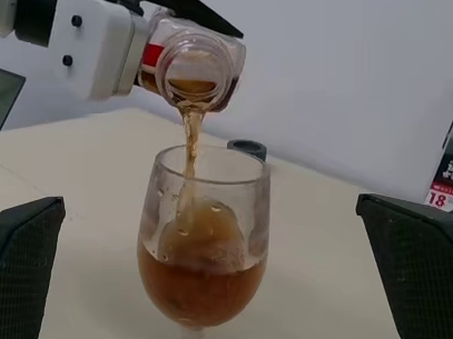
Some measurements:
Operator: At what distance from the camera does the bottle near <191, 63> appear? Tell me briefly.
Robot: From the lens, the bottle near <191, 63> is about 203 mm away.
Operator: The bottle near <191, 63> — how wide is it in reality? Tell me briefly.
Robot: The physical width of the bottle near <191, 63> comes out to 49 mm.
